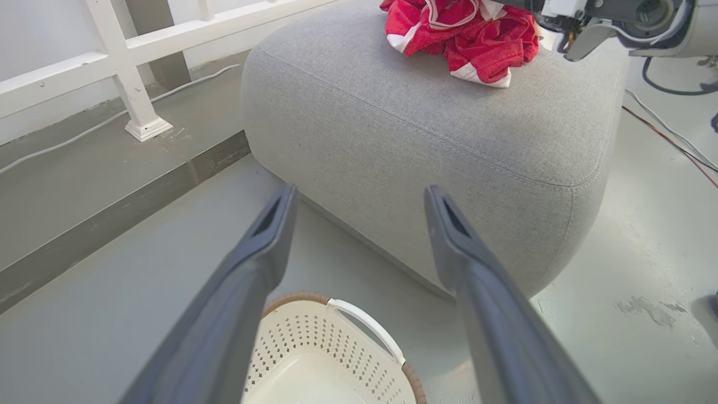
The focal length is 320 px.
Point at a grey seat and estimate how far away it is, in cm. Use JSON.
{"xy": [427, 136], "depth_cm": 36.7}
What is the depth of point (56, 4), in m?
0.64
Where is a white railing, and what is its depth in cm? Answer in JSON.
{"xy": [128, 51], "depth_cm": 57.4}
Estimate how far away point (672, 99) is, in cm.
118.8
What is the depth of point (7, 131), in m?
0.64
